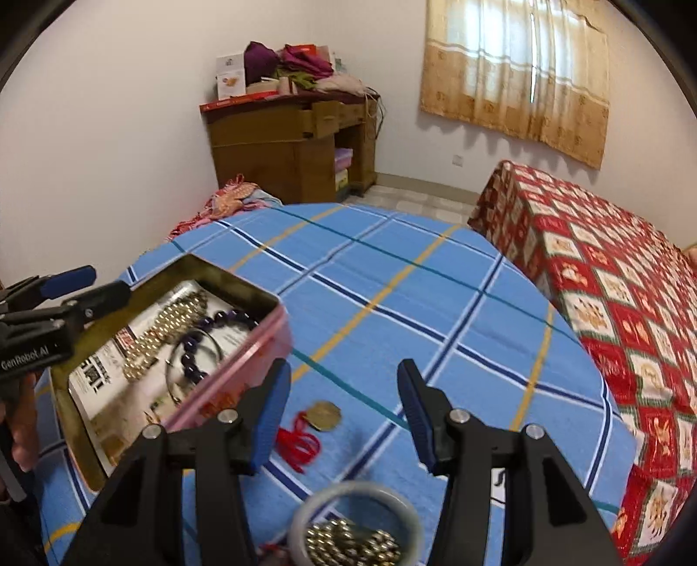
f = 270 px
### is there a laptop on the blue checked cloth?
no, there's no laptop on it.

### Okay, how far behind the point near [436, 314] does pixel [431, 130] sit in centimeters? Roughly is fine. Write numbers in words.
One hundred forty-four centimetres.

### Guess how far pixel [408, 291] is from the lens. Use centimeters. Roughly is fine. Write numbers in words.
Twenty-five centimetres.

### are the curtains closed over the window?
yes, they're drawn across it.

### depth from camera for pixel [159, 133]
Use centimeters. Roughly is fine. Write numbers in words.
Eighty-three centimetres.

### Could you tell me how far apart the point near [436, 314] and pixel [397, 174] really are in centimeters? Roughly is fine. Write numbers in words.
Two hundred twelve centimetres.

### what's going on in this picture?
black grippers reach over a blue checked cloth with an open tin of beaded jewelry and a few trinkets on it, with a cluttered desk and a curtained window behind.

